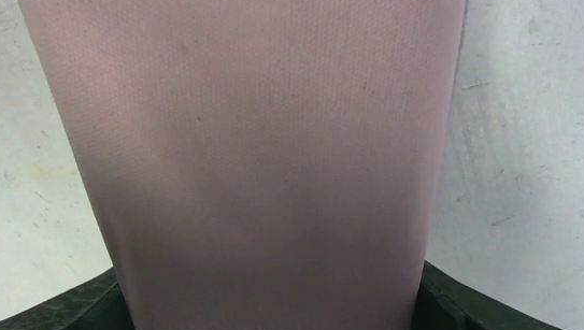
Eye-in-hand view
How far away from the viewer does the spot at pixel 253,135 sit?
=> Around 7.3 cm
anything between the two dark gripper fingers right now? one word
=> yes
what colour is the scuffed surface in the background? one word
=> white
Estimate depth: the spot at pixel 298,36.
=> Around 6.6 cm
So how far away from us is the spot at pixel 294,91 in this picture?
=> Around 7.0 cm
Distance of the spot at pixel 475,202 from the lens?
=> Around 13.9 cm
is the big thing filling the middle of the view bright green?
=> no, dusky pink
